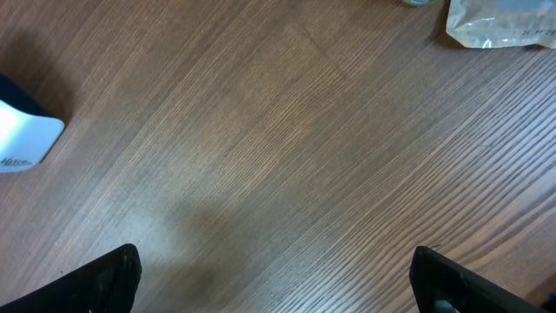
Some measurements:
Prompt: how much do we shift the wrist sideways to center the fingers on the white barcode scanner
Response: 10.9 in to the left

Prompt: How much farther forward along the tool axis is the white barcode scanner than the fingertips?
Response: 8.8 in

